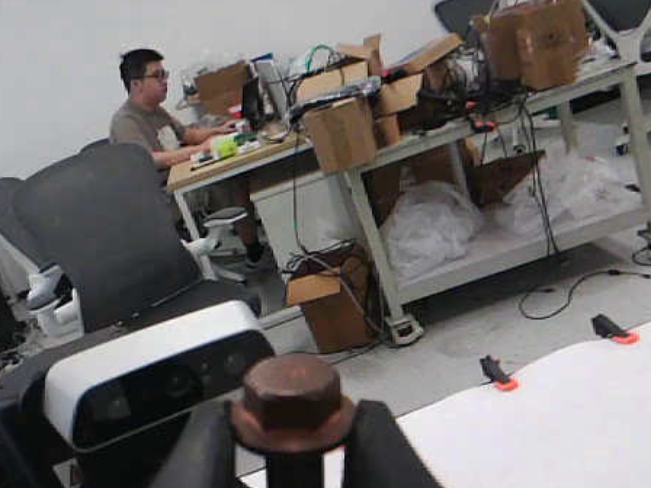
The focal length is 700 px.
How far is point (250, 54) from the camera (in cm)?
465.2
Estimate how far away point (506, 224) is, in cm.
291.7
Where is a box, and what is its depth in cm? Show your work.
Pixel: (337, 129)
Edges: (333, 105), (354, 168)
Apparent span = √((354 − 333)² + (168 − 105)²) = 66 px
Physical span ≈ 23.0 cm
Depth = focal length × physical span ÷ apparent span = 700 × 23.0 ÷ 66 = 243.9 cm
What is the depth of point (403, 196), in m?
3.060
